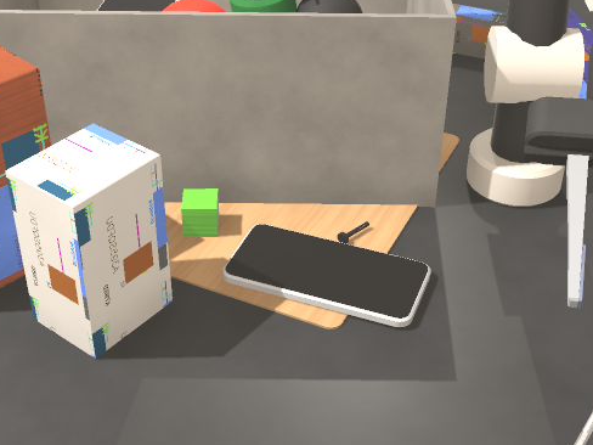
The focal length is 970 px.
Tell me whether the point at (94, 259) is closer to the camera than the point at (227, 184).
Yes.
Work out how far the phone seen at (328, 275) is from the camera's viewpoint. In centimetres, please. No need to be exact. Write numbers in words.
Seventy-two centimetres.
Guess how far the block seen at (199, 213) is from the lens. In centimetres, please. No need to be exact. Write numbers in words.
Seventy-five centimetres.
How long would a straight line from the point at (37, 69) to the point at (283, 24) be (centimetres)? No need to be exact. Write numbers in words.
Eighteen centimetres.
